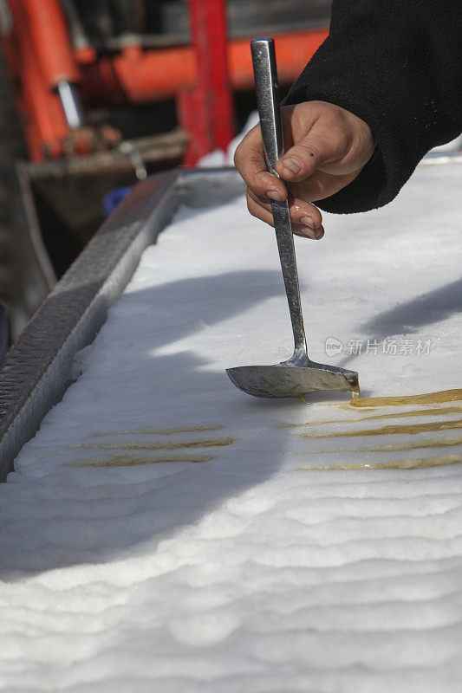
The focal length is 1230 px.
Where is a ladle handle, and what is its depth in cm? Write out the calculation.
Position in the image: (271, 158)
Edges: (261, 36), (302, 361)
Apparent size = sqrt((302 - 261)^2 + (361 - 36)^2) = 328 px
Real size ≈ 23.8 cm
Distance = focal length * real size / apparent size = 1230 * 23.8 / 328 = 89.2 cm
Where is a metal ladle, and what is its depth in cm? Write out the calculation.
Position in the image: (299, 364)
Edges: (263, 36), (296, 395)
Apparent size = sqrt((296 - 263)^2 + (395 - 36)^2) = 361 px
Real size ≈ 27.8 cm
Distance = focal length * real size / apparent size = 1230 * 27.8 / 361 = 94.7 cm
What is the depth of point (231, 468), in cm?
89.1
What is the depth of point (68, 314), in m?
1.145
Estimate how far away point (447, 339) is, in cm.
106.1
